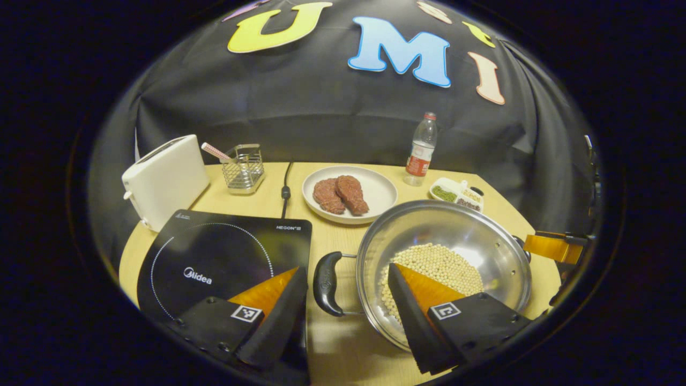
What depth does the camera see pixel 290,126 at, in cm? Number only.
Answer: 46.6
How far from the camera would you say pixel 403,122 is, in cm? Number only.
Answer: 48.7
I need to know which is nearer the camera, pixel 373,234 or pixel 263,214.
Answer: pixel 373,234
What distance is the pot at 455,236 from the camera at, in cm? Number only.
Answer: 24.7
